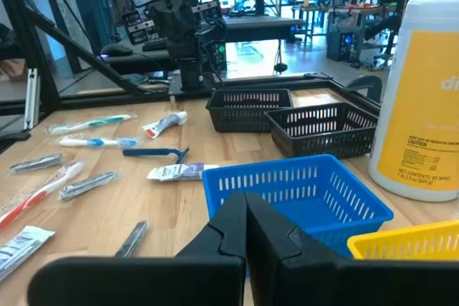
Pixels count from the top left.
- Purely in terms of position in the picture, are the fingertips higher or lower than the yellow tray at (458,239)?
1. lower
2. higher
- 2.
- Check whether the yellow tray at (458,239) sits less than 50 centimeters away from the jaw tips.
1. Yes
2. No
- 1.
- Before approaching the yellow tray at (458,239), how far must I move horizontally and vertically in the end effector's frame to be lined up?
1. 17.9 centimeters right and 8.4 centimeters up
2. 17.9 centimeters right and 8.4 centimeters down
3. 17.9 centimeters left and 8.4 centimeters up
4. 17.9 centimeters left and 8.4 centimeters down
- 2.
